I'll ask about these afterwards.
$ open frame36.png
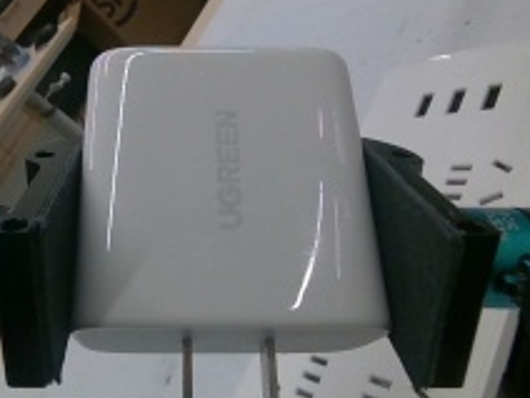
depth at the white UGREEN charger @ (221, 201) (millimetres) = 96
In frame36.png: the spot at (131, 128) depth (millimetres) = 98
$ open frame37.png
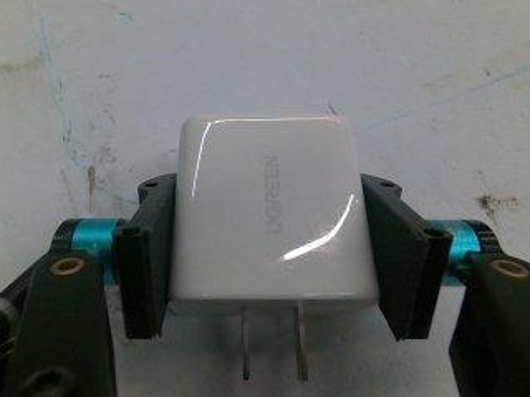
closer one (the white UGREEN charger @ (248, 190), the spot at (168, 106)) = white UGREEN charger @ (248, 190)
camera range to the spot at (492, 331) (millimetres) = 60
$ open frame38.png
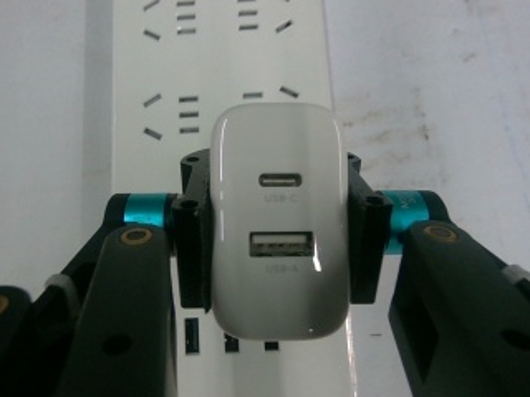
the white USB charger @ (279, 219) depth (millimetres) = 90
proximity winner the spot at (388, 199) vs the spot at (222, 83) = spot at (388, 199)
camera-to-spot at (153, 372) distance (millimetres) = 46
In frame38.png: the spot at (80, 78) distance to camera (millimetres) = 169
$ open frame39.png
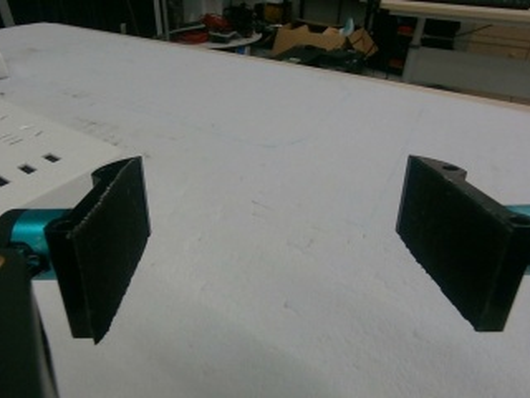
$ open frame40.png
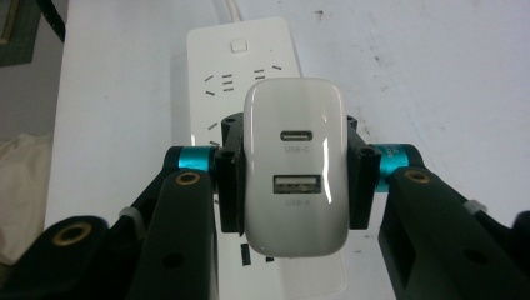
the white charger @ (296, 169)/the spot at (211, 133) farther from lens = spot at (211, 133)
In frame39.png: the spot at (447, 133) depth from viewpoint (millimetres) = 303
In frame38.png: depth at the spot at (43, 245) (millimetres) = 156
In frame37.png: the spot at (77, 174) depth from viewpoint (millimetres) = 112
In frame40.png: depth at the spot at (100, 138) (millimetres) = 229
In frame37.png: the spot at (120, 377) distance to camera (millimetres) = 88
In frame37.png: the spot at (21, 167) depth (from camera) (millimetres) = 111
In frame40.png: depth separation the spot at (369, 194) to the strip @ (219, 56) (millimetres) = 127
